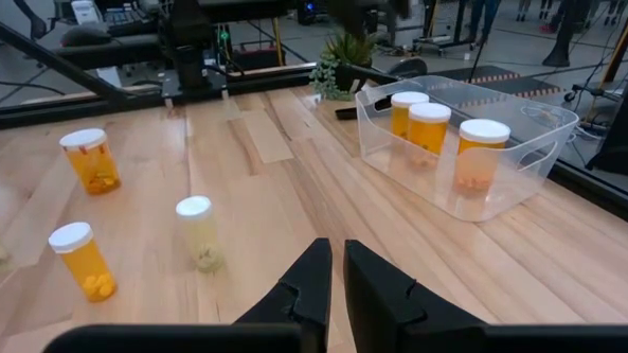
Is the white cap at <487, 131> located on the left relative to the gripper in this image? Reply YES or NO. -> NO.
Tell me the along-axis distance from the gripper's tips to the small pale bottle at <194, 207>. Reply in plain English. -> 15.3 cm forward.
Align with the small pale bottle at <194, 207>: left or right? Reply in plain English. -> Confirmed: left.
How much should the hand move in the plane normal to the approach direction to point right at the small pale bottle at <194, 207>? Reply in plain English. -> Shift 10.0 cm left and 5.0 cm down.
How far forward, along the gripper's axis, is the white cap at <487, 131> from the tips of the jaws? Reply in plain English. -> Roughly 23.8 cm ahead of the tips.
